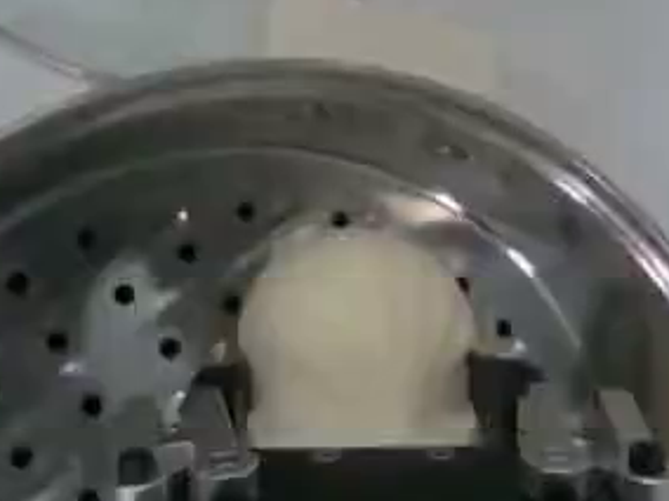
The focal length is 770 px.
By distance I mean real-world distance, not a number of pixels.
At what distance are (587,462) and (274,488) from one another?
0.054 m

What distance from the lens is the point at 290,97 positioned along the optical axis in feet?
0.667

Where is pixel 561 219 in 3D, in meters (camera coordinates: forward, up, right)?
(0.236, 0.010, 0.070)

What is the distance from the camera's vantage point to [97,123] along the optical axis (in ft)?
0.603

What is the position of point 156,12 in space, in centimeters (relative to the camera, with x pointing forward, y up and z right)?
(41.4, 13.1, -9.8)

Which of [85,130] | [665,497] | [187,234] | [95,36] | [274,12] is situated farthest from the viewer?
[95,36]

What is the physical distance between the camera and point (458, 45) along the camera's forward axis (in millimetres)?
240

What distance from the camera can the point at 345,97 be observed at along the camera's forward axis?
204 millimetres

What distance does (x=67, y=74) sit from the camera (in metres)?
0.397

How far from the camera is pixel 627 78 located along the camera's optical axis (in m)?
0.503

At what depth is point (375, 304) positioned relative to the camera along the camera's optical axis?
0.200m

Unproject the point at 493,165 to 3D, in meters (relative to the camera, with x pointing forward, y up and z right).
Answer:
(0.227, 0.025, 0.047)

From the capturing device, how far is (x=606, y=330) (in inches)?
10.39

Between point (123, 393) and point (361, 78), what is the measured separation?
0.411ft

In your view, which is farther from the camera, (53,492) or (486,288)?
(486,288)

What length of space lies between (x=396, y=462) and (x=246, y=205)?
0.150 metres

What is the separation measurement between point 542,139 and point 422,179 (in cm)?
5.8

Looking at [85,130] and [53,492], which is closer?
[85,130]

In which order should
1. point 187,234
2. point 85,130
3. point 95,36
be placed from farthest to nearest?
point 95,36, point 187,234, point 85,130

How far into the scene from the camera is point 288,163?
0.268 meters

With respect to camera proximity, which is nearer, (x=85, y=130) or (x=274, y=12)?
(x=85, y=130)

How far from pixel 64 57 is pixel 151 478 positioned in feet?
1.065

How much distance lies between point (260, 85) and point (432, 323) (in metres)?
0.076
